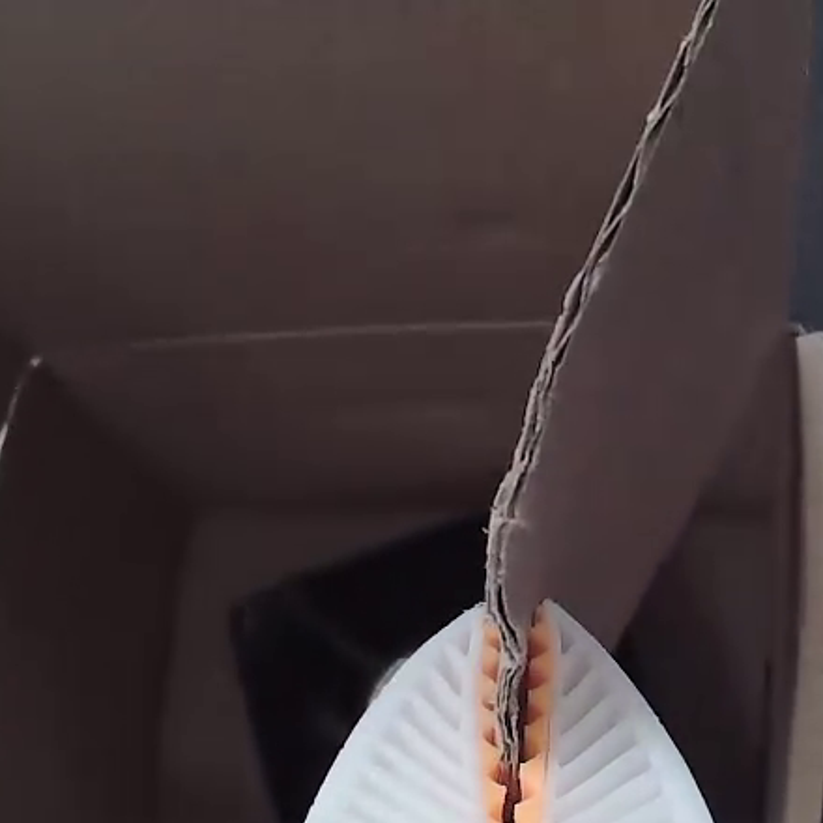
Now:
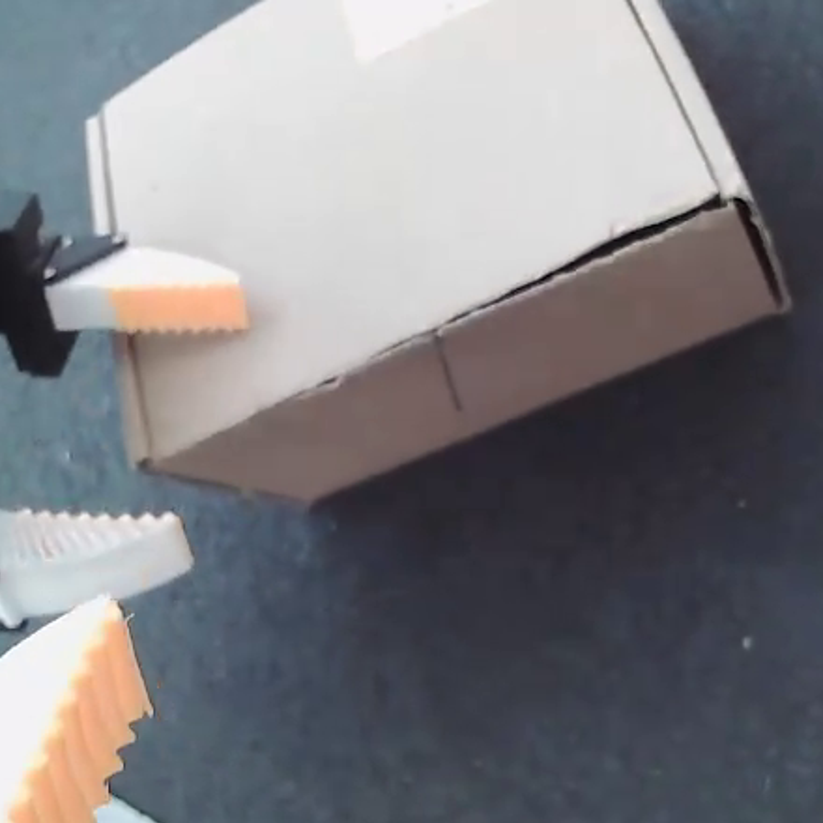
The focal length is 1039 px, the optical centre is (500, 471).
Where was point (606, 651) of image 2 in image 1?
out of view
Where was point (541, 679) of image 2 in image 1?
out of view
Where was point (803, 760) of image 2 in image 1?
out of view
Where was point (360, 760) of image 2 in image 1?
out of view
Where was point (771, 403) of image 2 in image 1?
out of view
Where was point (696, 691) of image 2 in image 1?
out of view
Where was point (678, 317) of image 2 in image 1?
out of view
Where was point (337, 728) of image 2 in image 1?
out of view
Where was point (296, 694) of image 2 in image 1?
out of view
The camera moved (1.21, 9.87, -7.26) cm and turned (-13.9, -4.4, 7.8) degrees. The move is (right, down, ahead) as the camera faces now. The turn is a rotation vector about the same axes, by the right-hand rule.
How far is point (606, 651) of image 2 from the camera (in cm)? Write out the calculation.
Match in image 1: out of view, so can't triangulate
Estimated depth: about 30.2 cm
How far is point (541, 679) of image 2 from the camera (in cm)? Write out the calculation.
Match in image 1: out of view, so can't triangulate
Estimated depth: about 30.8 cm
